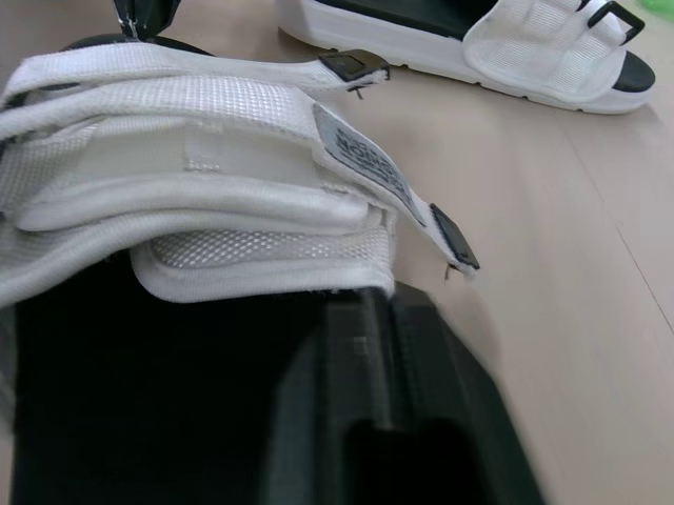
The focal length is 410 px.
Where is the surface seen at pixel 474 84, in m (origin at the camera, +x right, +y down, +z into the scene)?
(0.088, -0.110, 0.264)

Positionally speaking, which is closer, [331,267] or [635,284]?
[331,267]

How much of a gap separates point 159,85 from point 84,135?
0.69 inches

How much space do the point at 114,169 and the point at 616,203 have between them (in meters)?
0.235

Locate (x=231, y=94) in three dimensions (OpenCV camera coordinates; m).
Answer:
(-0.022, -0.033, 0.083)

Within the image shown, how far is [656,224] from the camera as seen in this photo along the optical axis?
21.2 centimetres

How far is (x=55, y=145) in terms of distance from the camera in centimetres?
7.8

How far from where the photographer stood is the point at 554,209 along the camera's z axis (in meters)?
0.200

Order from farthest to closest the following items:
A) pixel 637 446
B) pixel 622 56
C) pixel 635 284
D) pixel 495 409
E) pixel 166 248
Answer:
pixel 622 56
pixel 635 284
pixel 637 446
pixel 166 248
pixel 495 409

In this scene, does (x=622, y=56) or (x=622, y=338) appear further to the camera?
(x=622, y=56)

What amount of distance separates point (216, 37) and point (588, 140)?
231 millimetres

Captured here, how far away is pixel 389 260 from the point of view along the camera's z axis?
0.315 feet

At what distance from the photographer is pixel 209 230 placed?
0.282ft

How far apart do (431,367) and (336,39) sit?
0.736 ft

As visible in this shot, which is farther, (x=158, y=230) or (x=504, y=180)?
(x=504, y=180)

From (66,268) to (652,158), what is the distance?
0.314m

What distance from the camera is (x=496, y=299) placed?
0.152 metres

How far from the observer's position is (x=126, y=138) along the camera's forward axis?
8.0 centimetres

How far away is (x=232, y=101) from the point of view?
3.21 inches

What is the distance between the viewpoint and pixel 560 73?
0.829 feet

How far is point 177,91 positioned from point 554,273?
0.515 feet

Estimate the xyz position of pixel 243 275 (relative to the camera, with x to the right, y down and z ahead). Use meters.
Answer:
(-0.020, 0.004, 0.086)

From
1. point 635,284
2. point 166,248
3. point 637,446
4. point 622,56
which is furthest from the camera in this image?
point 622,56
